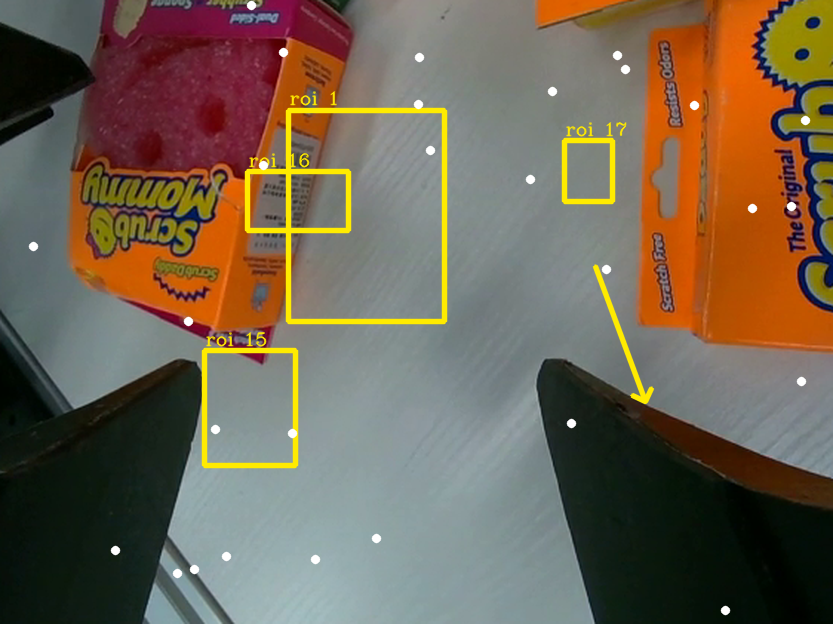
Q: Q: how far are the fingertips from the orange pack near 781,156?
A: 11.9 centimetres
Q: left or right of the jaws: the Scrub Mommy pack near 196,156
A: Left
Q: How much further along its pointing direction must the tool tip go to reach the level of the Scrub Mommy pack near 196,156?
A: 10.7 centimetres
